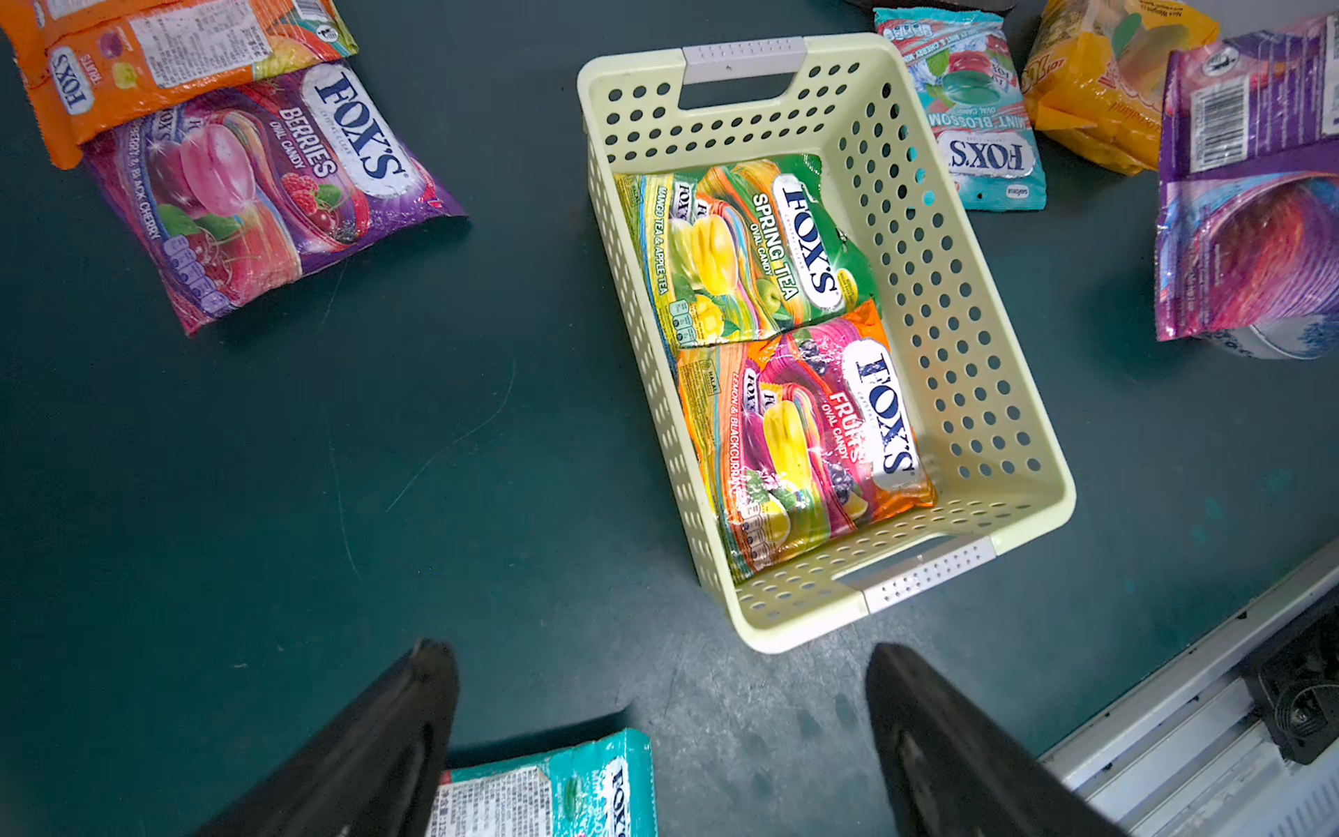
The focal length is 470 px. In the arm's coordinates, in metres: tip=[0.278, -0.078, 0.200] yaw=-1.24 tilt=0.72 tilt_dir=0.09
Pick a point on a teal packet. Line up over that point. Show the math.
Teal packet: at (583, 792)
Spot straight below the gripper: (596, 574)
Offset right in the image ≈ -0.005 m
Offset up in the image ≈ -0.097 m
Image right, in the arm's axes = (cos(yaw), sin(yaw)) = (cos(-1.24), sin(-1.24)) = (0.325, -0.946)
Image up, in the arm's axes = (-sin(yaw), cos(yaw)) = (0.946, 0.325)
Move = offset right × image right + offset up × image up = -0.005 × (0.325, -0.946) + (-0.097) × (0.946, 0.325) = (-0.093, -0.027) m
Goal = tip + move = (0.278, -0.078) + (-0.093, -0.027) = (0.185, -0.105) m
Distance to move = √((-0.093)² + (-0.027)²) = 0.097 m
Lined up to begin with (within 0.02 m)? 0.097 ≥ 0.02, so no
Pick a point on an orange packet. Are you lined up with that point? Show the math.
Orange packet: at (114, 59)
Spot straight below the gripper: (596, 574)
Offset right in the image ≈ -0.269 m
Offset up in the image ≈ 0.255 m
Image right, in the arm's axes = (cos(yaw), sin(yaw)) = (cos(-1.24), sin(-1.24)) = (0.325, -0.946)
Image up, in the arm's axes = (-sin(yaw), cos(yaw)) = (0.946, 0.325)
Move = offset right × image right + offset up × image up = -0.269 × (0.325, -0.946) + 0.255 × (0.946, 0.325) = (0.154, 0.337) m
Goal = tip + move = (0.278, -0.078) + (0.154, 0.337) = (0.432, 0.259) m
Distance to move = √(0.154² + 0.337²) = 0.371 m
Lined up (within 0.02 m)? 0.371 ≥ 0.02, so no
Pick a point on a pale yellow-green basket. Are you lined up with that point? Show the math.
Pale yellow-green basket: at (848, 114)
Spot straight below the gripper: (596, 574)
Offset right in the image ≈ 0.166 m
Offset up in the image ≈ 0.293 m
Image right, in the arm's axes = (cos(yaw), sin(yaw)) = (cos(-1.24), sin(-1.24)) = (0.325, -0.946)
Image up, in the arm's axes = (-sin(yaw), cos(yaw)) = (0.946, 0.325)
Move = offset right × image right + offset up × image up = 0.166 × (0.325, -0.946) + 0.293 × (0.946, 0.325) = (0.331, -0.062) m
Goal = tip + move = (0.278, -0.078) + (0.331, -0.062) = (0.609, -0.140) m
Distance to move = √(0.331² + (-0.062)²) = 0.337 m
Lined up (within 0.02 m)? 0.337 ≥ 0.02, so no
